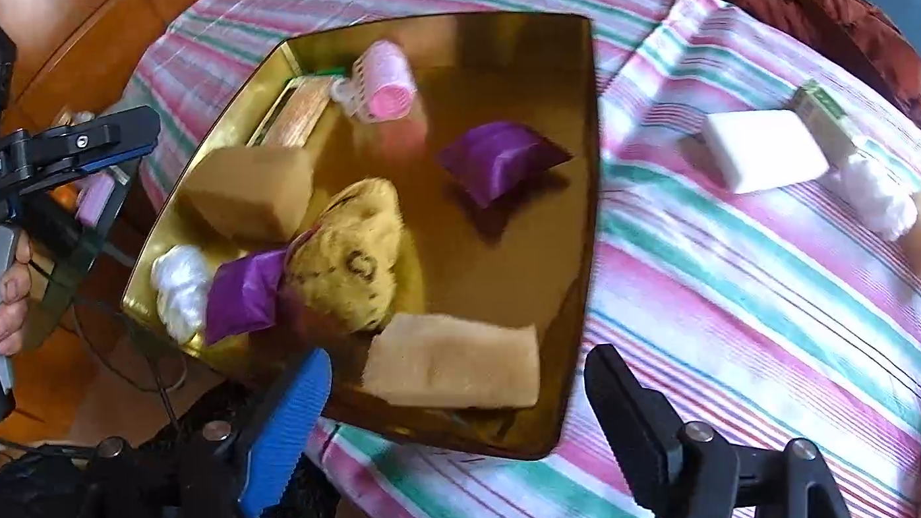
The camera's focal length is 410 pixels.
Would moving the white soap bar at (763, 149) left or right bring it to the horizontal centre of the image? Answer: left
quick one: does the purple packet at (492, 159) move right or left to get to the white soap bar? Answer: right
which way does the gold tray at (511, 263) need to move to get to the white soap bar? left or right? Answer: right
